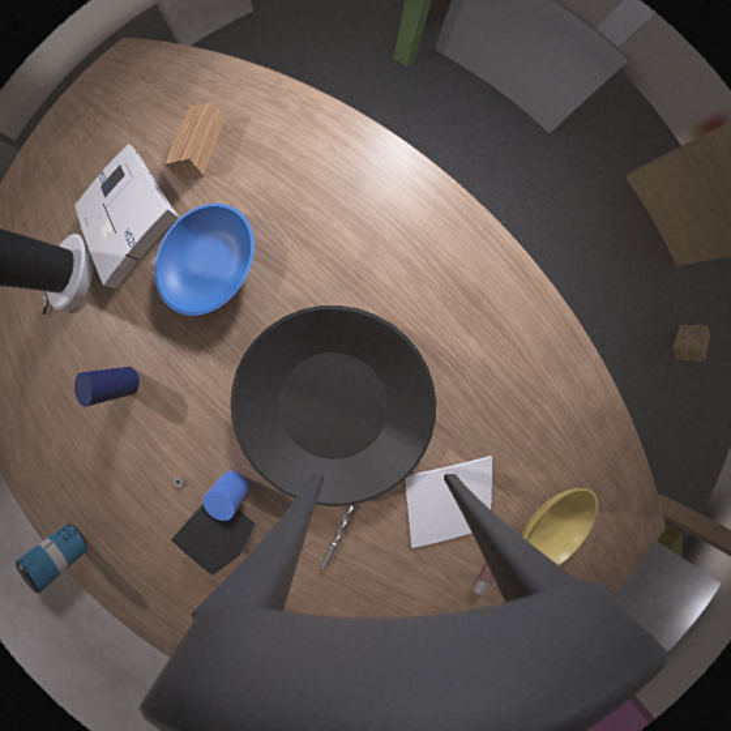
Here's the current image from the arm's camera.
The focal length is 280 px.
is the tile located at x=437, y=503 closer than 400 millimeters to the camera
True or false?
true
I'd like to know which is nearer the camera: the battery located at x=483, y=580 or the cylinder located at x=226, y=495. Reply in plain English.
Pretty sure it's the cylinder.
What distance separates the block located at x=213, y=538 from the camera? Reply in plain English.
Depth: 180 millimeters.
